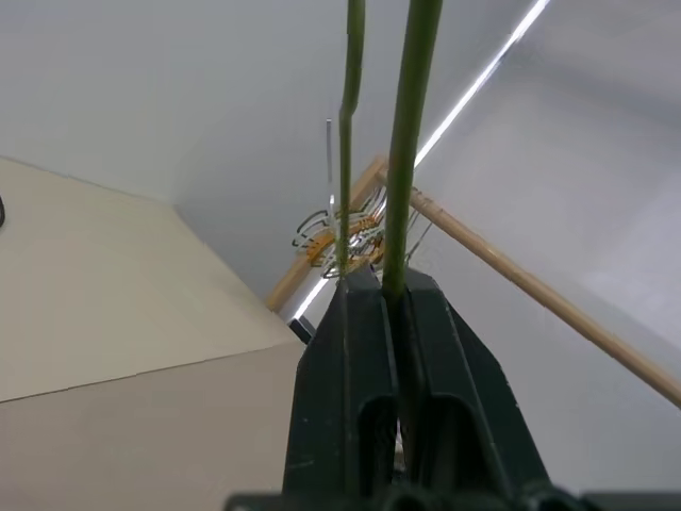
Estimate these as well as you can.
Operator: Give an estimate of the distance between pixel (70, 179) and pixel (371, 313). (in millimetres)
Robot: 727 mm
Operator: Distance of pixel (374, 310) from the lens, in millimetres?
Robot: 73 mm
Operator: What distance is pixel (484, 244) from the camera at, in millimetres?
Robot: 708 mm
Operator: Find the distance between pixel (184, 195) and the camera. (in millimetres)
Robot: 820 mm
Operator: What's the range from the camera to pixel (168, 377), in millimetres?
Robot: 408 mm
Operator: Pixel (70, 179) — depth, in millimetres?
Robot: 644 mm
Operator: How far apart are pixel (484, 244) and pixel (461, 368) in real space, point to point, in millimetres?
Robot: 681 mm
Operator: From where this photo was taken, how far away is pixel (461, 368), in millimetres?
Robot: 65 mm
